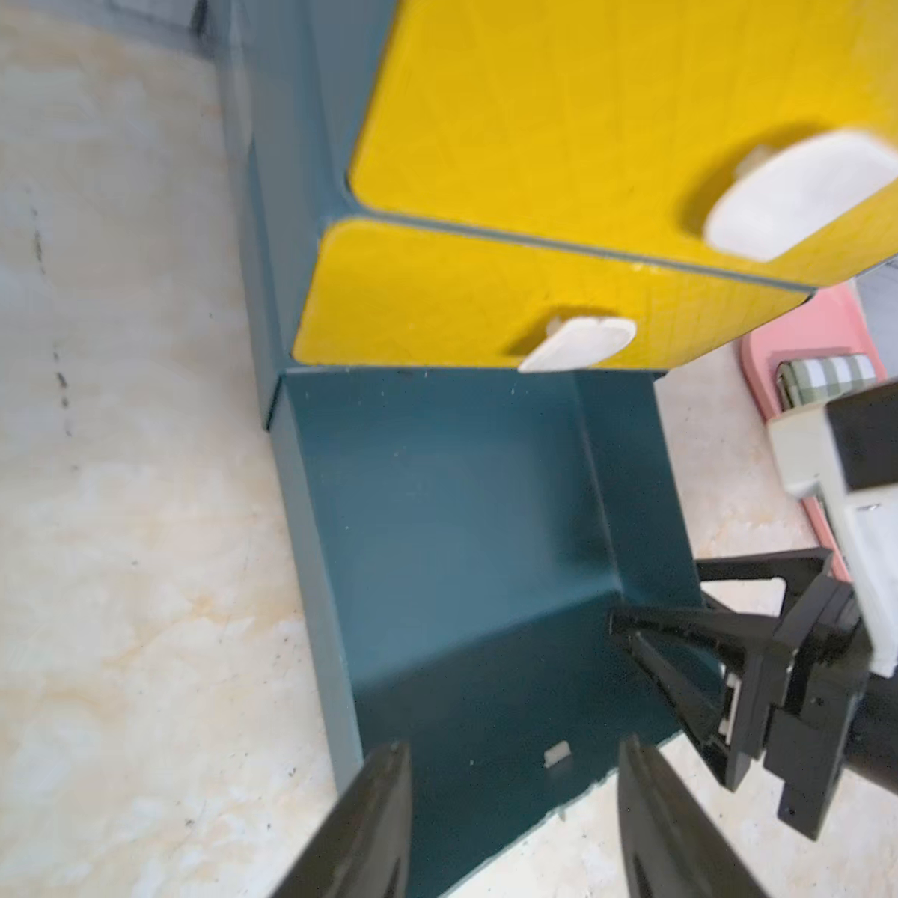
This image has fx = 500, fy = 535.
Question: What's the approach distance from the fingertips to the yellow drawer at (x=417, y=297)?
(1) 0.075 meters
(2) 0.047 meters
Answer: 1

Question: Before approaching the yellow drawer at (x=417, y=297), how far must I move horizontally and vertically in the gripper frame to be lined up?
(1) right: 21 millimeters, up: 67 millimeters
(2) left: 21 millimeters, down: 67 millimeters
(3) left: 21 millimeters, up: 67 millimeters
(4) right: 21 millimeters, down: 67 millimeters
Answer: 3

